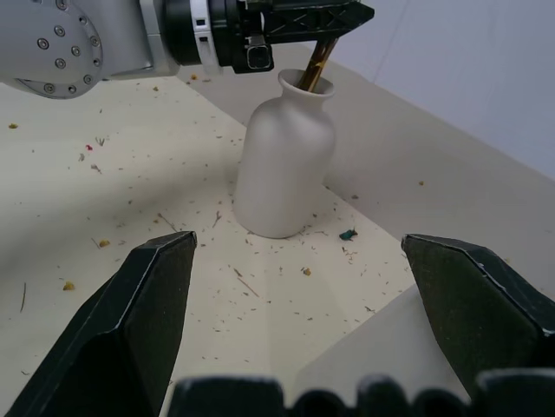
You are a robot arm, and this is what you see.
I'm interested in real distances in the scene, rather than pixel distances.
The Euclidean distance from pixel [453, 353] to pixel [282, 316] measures 20.4 cm.
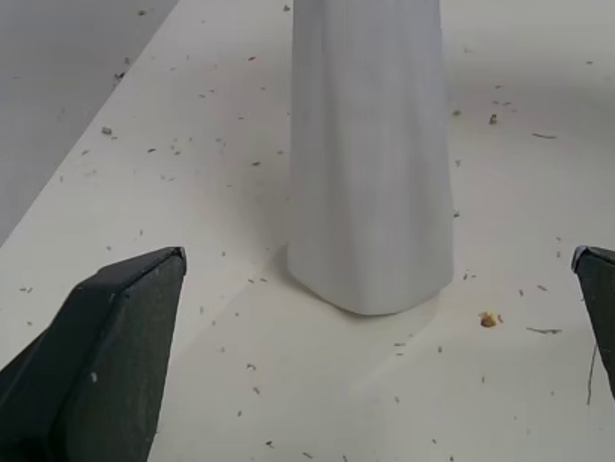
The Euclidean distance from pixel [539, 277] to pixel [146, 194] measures 20.8 cm.
